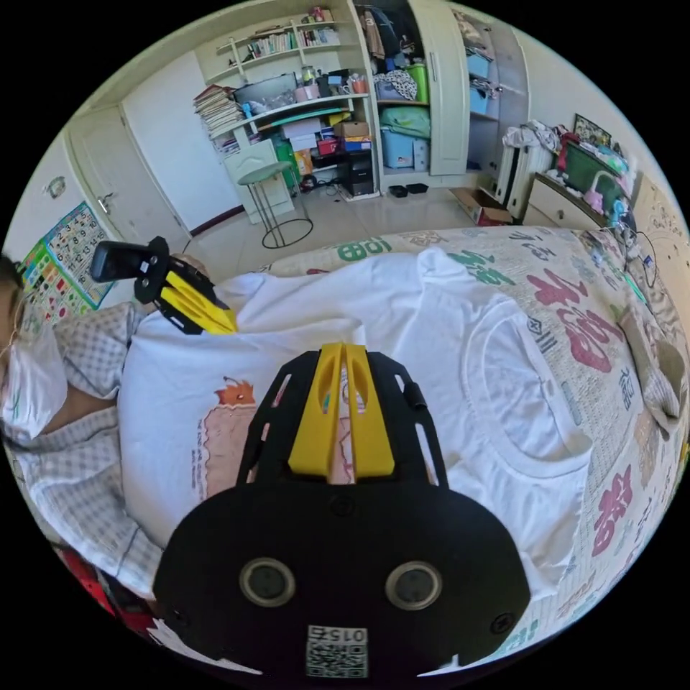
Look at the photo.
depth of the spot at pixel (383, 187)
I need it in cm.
Relative to the camera, the spot at pixel (383, 187) sits at a depth of 149.2 cm.
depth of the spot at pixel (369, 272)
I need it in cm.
Relative to the camera, the spot at pixel (369, 272) sits at a depth of 30.4 cm.
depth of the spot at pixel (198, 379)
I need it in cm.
Relative to the camera, the spot at pixel (198, 379) sits at a depth of 25.3 cm.
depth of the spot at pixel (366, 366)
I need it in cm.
Relative to the camera, the spot at pixel (366, 366) sits at a depth of 9.8 cm.
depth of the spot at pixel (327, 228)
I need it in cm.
Relative to the camera, the spot at pixel (327, 228) sits at a depth of 134.3 cm.
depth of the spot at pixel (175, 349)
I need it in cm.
Relative to the camera, the spot at pixel (175, 349) sits at a depth of 28.2 cm.
